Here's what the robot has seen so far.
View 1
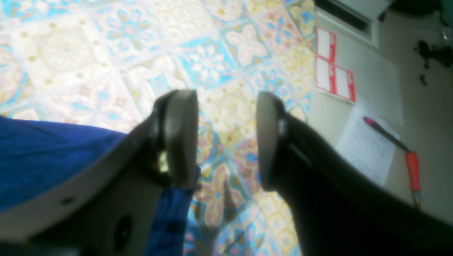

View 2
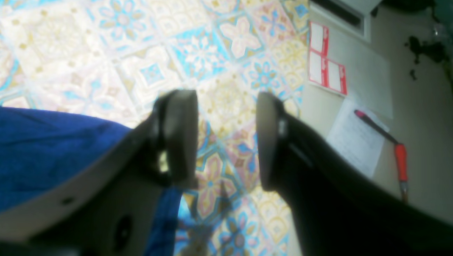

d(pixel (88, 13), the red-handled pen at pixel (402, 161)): 25.8 inches
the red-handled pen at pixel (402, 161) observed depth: 20.5 inches
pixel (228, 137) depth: 14.1 inches
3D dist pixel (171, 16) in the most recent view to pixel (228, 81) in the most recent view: 5.4 inches
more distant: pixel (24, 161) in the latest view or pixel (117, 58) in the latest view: pixel (117, 58) in the latest view
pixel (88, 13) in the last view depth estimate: 12.1 inches
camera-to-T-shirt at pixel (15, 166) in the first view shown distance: 9.3 inches
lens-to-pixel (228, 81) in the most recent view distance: 15.0 inches
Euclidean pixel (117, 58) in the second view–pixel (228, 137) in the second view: 7.6 inches
